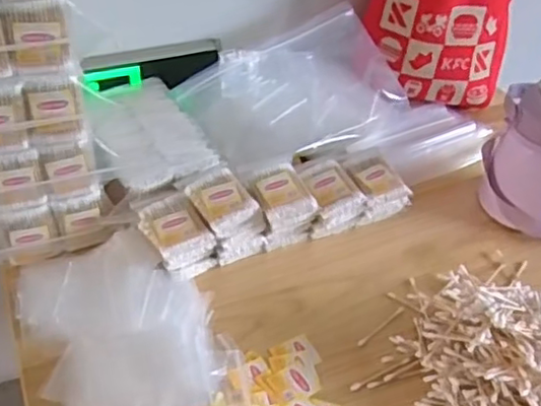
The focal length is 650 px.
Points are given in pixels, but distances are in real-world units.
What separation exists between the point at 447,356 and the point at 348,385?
99 millimetres

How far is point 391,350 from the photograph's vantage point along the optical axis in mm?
666

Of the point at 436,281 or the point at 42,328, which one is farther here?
the point at 436,281

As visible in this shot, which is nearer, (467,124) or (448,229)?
(448,229)

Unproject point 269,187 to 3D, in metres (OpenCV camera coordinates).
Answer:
(-0.001, -0.017, 0.720)

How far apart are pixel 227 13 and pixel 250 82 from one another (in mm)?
134

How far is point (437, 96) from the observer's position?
3.125 ft

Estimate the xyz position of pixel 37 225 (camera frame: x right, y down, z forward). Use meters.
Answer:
(-0.254, 0.025, 0.714)

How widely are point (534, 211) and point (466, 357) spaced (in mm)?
238

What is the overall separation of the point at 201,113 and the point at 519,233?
423 mm

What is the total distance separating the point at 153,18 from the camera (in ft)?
2.87

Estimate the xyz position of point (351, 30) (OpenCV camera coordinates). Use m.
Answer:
(0.114, -0.242, 0.910)

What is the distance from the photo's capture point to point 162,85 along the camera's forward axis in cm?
87.3

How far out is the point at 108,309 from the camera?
662 mm

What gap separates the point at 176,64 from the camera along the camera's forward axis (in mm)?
906

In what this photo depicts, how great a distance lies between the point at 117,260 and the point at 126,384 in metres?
0.14

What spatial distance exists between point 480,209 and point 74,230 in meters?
0.50

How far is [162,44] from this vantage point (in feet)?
2.94

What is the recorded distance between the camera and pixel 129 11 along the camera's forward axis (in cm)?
86.1

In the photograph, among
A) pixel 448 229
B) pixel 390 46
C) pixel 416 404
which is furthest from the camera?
pixel 390 46

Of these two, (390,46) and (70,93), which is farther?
(390,46)

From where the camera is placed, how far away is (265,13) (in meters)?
0.91

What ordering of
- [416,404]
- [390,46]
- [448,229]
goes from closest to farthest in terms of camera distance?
[416,404] < [448,229] < [390,46]
